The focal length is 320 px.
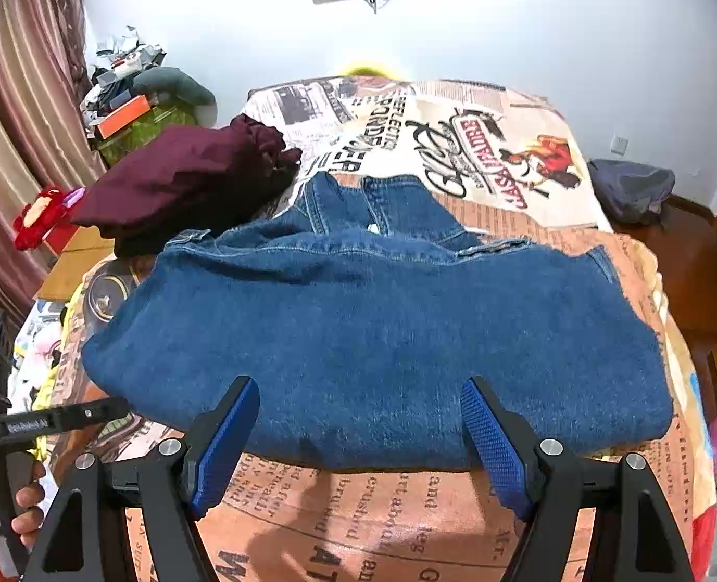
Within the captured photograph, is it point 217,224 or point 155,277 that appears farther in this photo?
point 217,224

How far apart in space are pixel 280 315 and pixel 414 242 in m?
0.14

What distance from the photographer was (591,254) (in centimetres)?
22.3

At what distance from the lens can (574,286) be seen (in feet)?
0.66

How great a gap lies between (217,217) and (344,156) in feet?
0.63

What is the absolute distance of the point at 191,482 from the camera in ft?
0.20

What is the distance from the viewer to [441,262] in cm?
25.9

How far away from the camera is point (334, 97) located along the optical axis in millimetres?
637

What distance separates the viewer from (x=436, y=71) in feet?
3.72

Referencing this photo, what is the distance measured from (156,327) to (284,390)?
166 millimetres

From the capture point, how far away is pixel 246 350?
0.739 ft

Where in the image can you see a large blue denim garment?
(382, 335)

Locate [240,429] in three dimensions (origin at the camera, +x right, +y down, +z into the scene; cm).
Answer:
(-3.8, 4.5, 9.2)

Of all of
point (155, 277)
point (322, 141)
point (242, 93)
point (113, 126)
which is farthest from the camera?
point (242, 93)

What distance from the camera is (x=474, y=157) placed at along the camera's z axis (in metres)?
0.51

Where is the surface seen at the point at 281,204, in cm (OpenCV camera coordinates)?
(-10.2, -11.6, 40.8)

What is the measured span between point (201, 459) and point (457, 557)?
0.12 meters

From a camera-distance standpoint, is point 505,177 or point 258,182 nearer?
point 258,182
